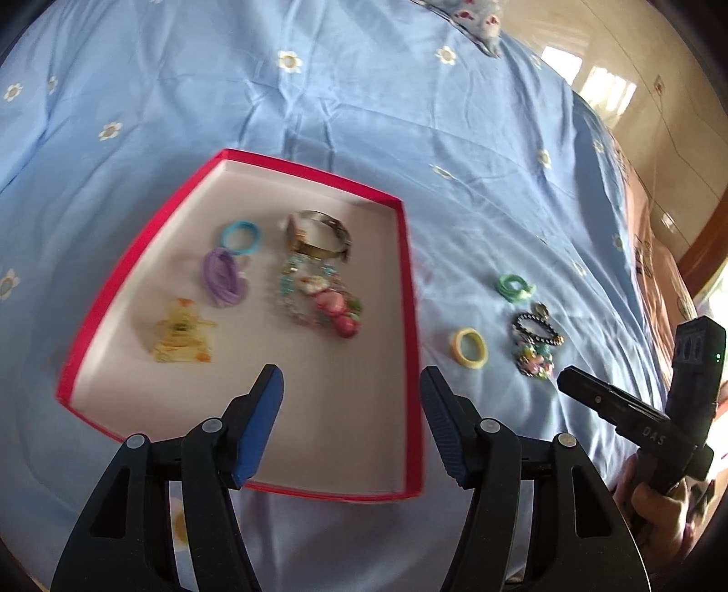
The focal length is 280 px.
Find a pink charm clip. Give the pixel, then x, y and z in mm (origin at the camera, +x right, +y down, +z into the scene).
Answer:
[336, 309], at (-10, 6, 194)

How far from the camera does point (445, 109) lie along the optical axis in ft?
1.435

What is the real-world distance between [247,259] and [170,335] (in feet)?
0.311

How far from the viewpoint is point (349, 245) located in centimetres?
24.6

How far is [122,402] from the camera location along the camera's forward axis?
0.387 ft

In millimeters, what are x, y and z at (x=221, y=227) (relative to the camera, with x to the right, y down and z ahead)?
(-113, -63, 221)

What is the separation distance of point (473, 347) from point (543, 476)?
18.0 cm

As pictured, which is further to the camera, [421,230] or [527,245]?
[527,245]

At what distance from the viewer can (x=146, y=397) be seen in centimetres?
12.7

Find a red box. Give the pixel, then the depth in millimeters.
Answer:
(404, 291), 227 millimeters

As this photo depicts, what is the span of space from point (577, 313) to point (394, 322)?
1.049 feet

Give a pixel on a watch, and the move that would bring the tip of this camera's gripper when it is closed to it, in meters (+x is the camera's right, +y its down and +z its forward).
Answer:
(319,235), offset (-0.029, -0.094, 0.123)

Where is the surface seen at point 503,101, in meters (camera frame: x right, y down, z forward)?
(0.340, -0.441, 0.438)

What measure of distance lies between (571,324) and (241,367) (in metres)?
0.398

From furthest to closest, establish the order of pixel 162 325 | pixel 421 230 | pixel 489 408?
pixel 421 230 > pixel 489 408 > pixel 162 325

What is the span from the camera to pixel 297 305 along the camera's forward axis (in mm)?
201

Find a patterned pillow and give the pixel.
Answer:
(473,18)

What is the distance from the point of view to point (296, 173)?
10.96 inches

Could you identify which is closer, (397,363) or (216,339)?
(216,339)

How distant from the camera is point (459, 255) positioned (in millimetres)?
307

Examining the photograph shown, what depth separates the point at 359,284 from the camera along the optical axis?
9.15 inches
